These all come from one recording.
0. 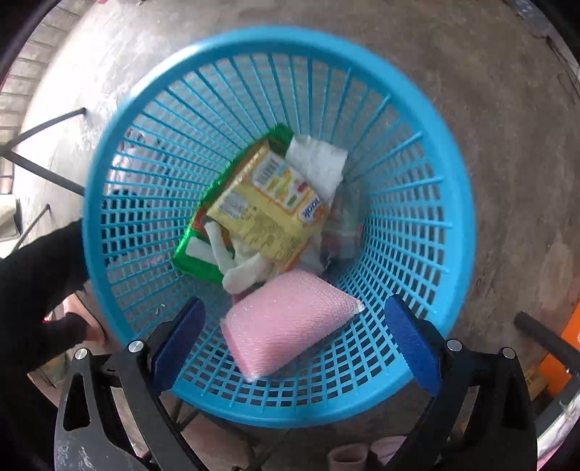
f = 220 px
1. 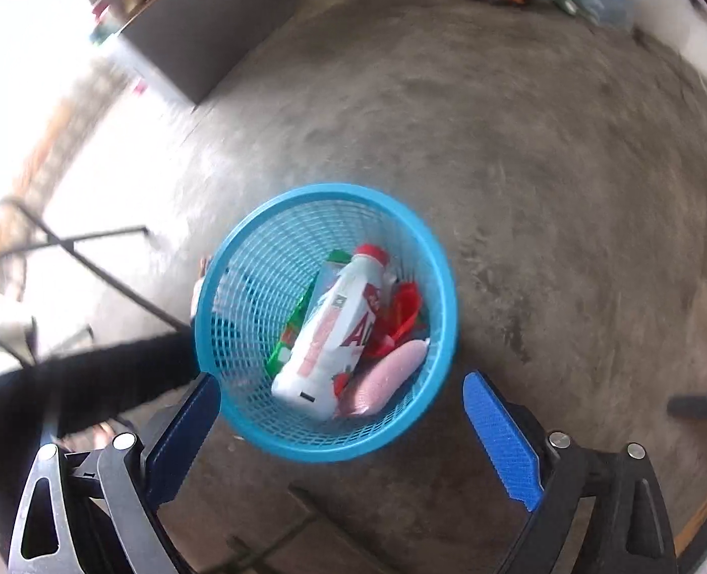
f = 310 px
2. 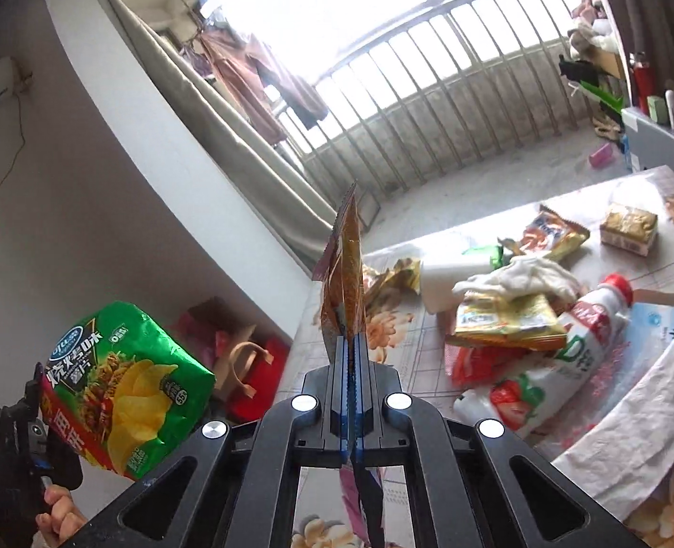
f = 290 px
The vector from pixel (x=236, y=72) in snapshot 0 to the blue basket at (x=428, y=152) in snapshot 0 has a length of 14 cm.
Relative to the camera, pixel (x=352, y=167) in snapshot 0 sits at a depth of 22 cm.
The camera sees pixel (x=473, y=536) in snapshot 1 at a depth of 35 cm.
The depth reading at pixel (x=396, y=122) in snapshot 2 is 173 cm.
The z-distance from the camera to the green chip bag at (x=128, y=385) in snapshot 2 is 23 cm.
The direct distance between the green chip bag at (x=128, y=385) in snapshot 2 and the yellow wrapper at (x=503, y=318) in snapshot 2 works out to 36 cm.
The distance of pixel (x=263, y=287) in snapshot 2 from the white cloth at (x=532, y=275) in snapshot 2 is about 86 cm.
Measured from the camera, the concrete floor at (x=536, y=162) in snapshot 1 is 47 cm away.
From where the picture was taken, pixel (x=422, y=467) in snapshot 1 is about 41 cm away.
